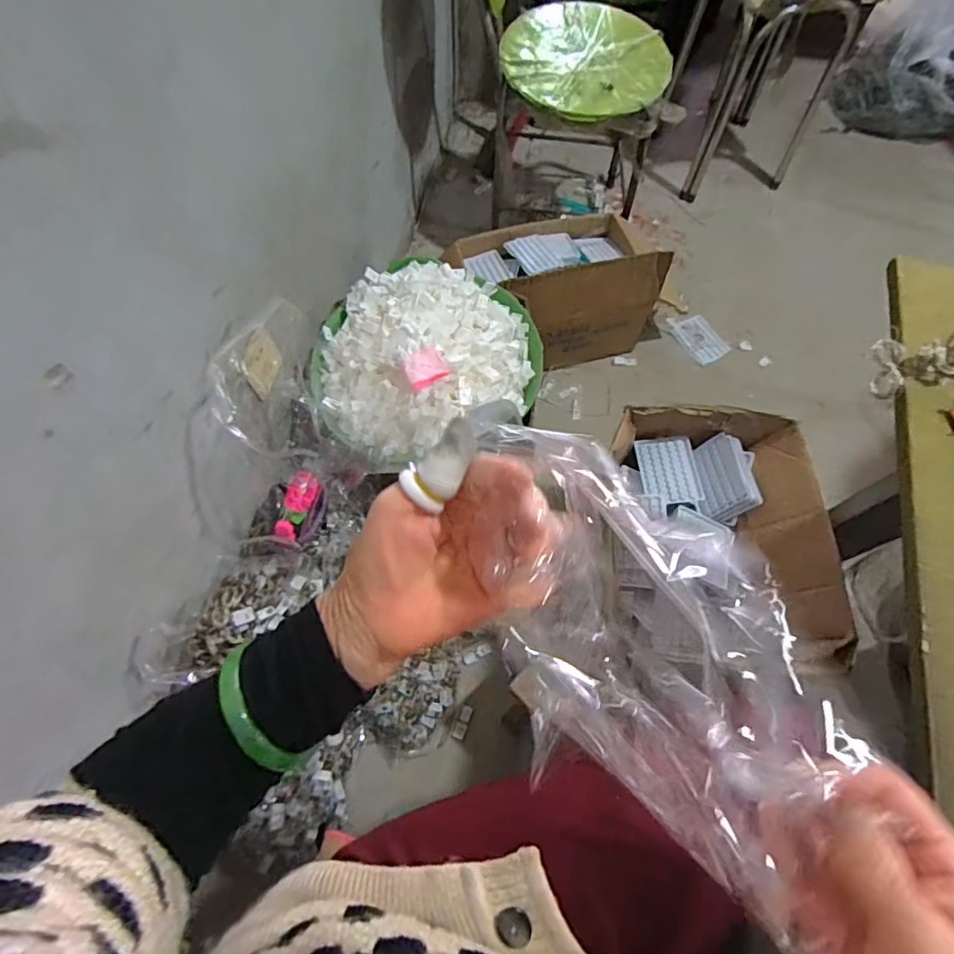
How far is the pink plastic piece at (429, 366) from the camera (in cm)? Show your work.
Edges: (405, 377), (444, 359)
Physical size ≈ 6.7 cm
Apparent size = √((444 - 405)² + (377 - 359)²) = 43 px
Focal length ≈ 540 px
Distance from the camera = focal length · physical size / apparent size = 540 · 6.7 / 43 = 84.1 cm
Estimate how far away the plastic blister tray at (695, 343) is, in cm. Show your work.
Edges: (671, 318), (713, 363)
Physical size ≈ 15.2 cm
Apparent size = √((713 - 671)² + (363 - 318)²) = 62 px
Distance from the camera = focal length · physical size / apparent size = 540 · 15.2 / 62 = 132.4 cm
